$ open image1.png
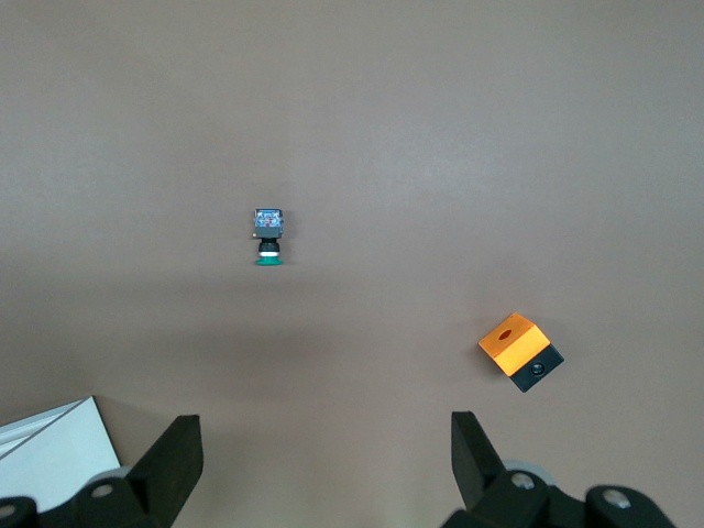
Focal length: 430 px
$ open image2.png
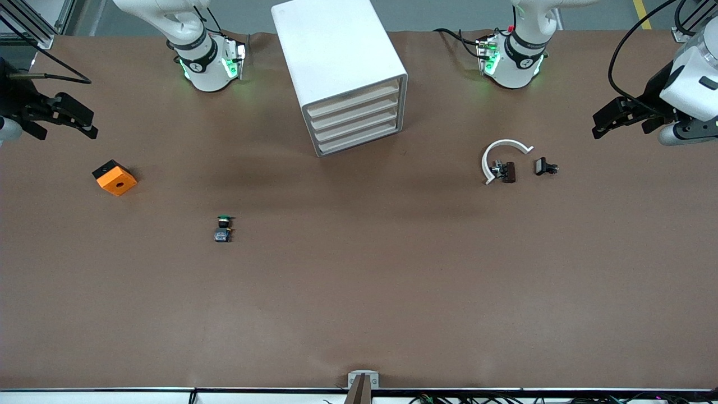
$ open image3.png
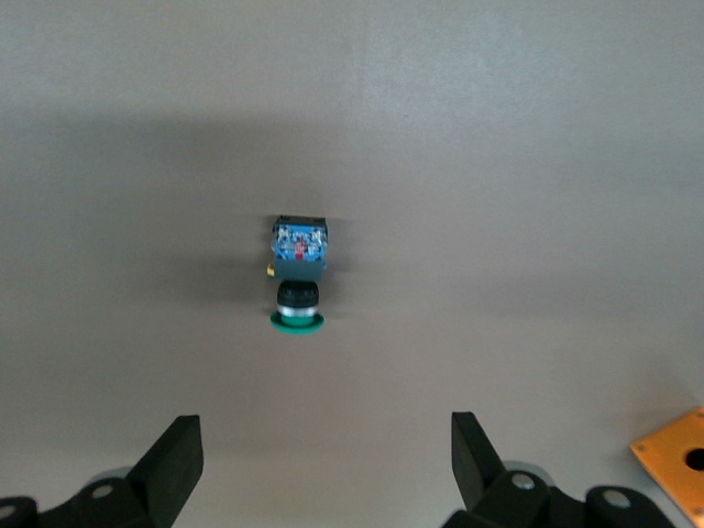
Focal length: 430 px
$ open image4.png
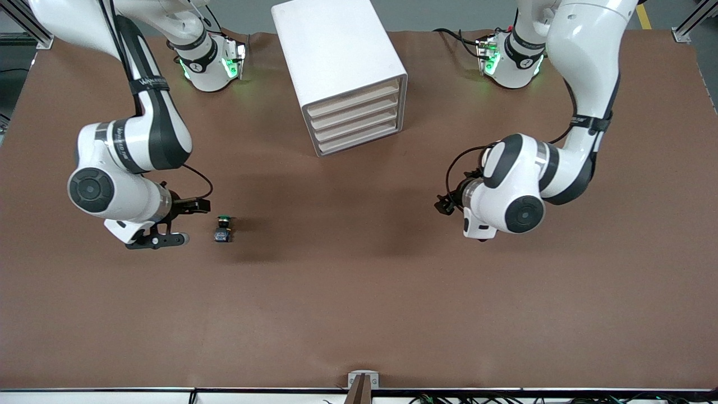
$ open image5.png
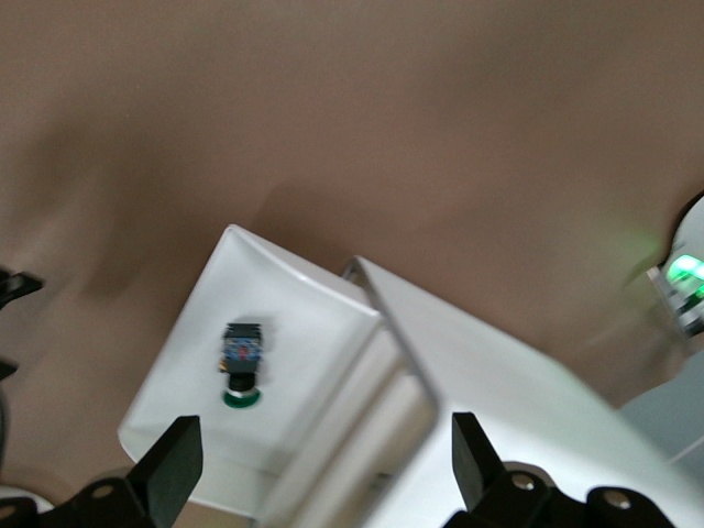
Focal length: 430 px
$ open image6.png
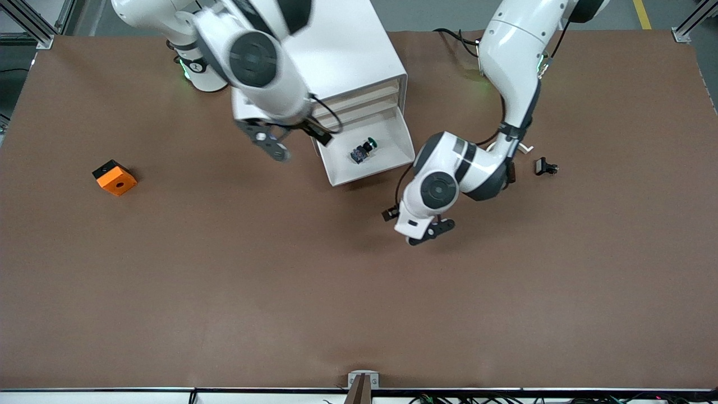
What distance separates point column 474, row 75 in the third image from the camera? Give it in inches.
About 10.6 inches from the camera.

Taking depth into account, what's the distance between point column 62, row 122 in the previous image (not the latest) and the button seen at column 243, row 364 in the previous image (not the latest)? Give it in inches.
Approximately 11.5 inches.

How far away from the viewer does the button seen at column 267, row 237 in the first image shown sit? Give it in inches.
Close to 23.2 inches.

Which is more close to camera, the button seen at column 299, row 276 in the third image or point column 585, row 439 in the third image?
The button seen at column 299, row 276 in the third image.

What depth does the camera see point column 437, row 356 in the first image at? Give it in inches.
Roughly 25.1 inches from the viewpoint.

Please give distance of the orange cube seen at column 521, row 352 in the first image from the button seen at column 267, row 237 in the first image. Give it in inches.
Straight line: 14.8 inches.

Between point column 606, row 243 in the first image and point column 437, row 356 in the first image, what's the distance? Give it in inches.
11.6 inches

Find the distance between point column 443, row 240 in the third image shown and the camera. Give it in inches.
The camera is 12.1 inches from point column 443, row 240 in the third image shown.

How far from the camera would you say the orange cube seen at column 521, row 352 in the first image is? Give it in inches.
22.1 inches.

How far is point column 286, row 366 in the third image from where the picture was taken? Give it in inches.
13.4 inches or so.

